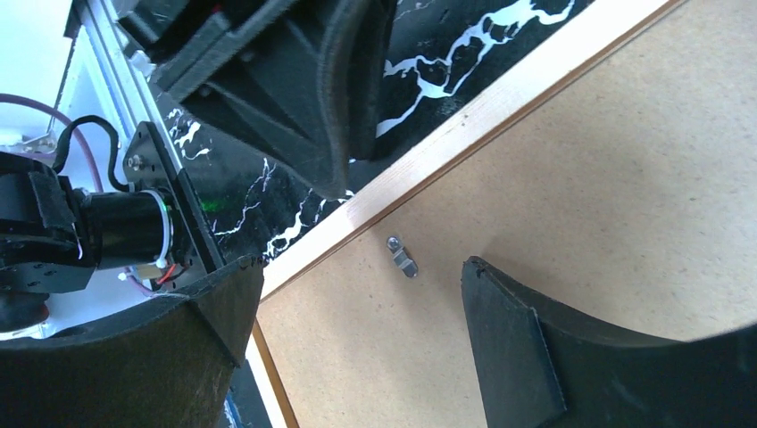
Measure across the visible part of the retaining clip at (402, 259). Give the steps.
True size ≈ 2.2 cm
Edge pixels: (388, 238), (414, 277)
Size in pixels = √((414 − 388)² + (277 − 238)²) = 47 px
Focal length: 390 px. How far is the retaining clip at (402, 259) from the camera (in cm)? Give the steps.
Distance from the camera = focal length × true size / size in pixels = 390 × 2.2 / 47 = 18.3 cm
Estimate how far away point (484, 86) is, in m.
0.167
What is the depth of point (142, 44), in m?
0.117
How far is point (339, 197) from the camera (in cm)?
18.4
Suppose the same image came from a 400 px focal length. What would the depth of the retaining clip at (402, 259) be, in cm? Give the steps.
Distance from the camera = focal length × true size / size in pixels = 400 × 2.2 / 47 = 18.7 cm
